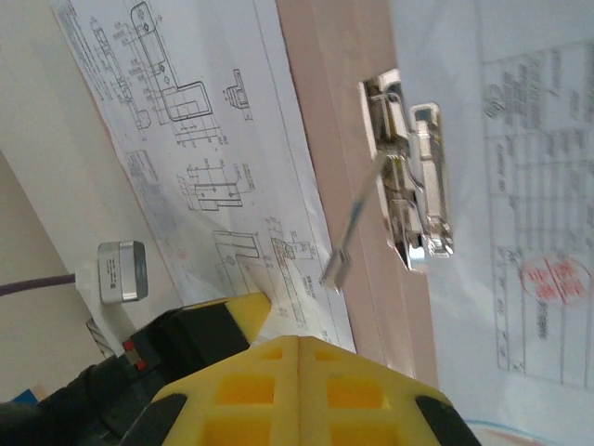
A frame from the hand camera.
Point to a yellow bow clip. This image doesn't seem to have a yellow bow clip in it.
Give the pixel coordinates of a metal clip. (413, 177)
